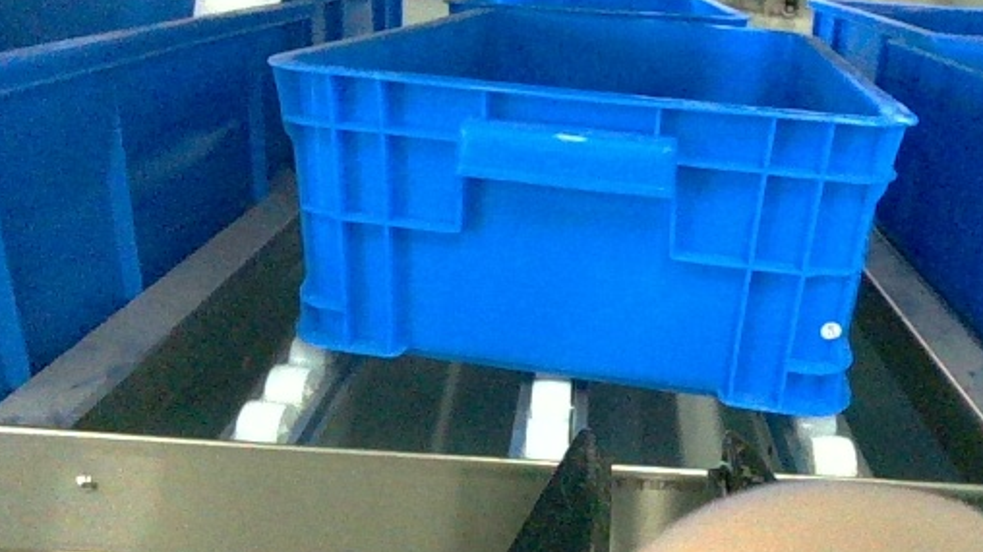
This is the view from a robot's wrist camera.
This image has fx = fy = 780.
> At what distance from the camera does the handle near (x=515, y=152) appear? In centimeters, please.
36.4 cm
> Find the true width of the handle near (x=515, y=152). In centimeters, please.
2.7 cm
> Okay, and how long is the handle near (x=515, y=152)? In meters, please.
0.102 m
